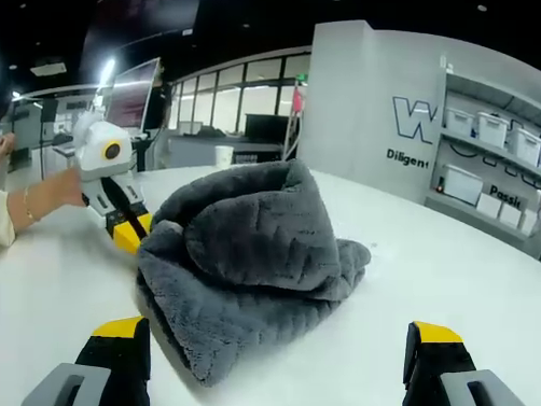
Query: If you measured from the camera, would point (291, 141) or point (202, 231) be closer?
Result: point (202, 231)
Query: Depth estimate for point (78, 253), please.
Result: 228 millimeters
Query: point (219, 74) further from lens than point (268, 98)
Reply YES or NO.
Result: YES
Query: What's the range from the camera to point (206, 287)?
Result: 177 millimeters
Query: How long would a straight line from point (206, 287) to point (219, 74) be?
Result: 5543 millimeters
